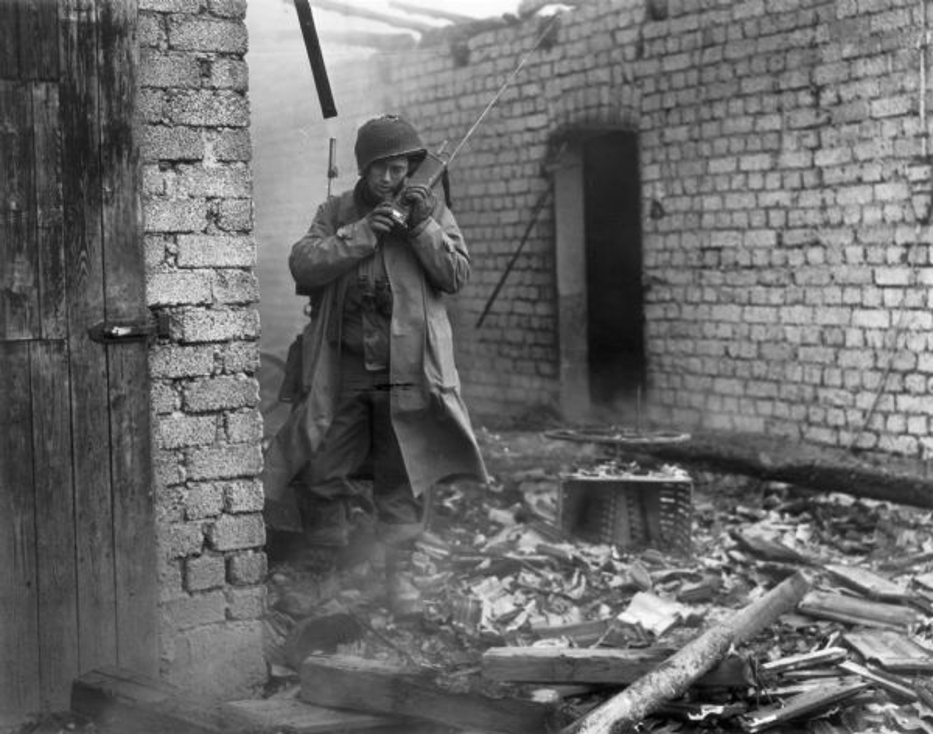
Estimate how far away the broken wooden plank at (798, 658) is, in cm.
531.6
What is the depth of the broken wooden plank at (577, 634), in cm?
596.5
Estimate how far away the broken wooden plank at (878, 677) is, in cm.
523.0
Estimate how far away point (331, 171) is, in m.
6.076
